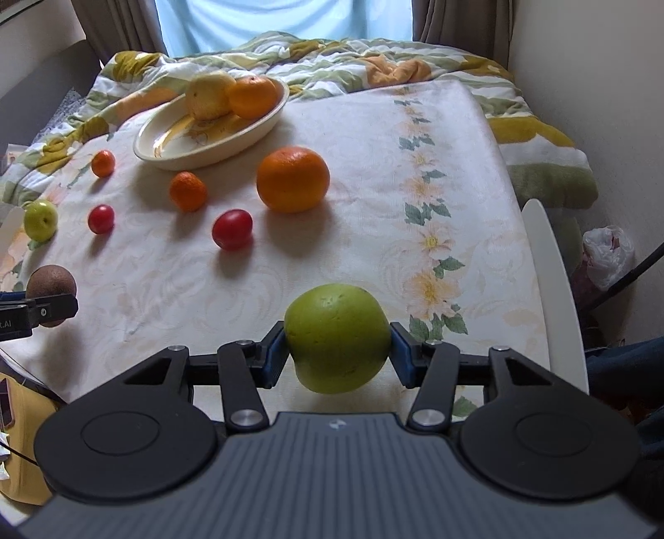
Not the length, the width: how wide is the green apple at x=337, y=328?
approximately 4.0 cm
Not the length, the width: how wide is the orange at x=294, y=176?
approximately 5.7 cm
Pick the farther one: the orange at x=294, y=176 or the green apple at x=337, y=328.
the orange
